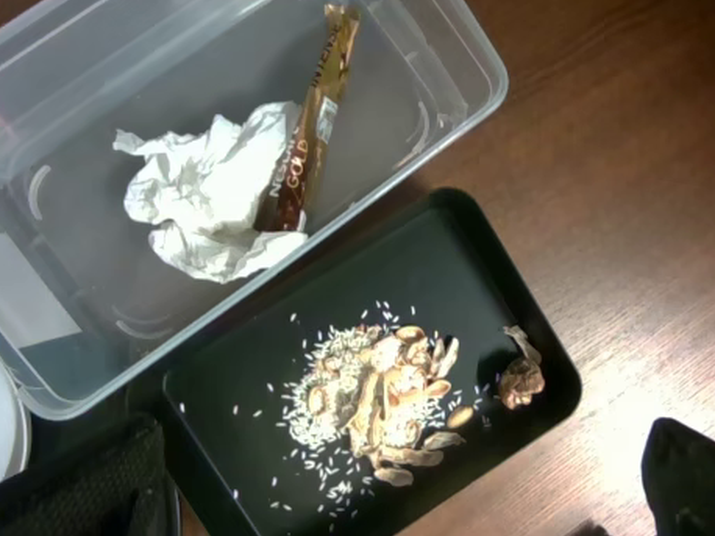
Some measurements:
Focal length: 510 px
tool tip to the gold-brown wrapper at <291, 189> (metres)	0.261
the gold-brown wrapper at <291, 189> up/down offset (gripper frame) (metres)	down by 0.027
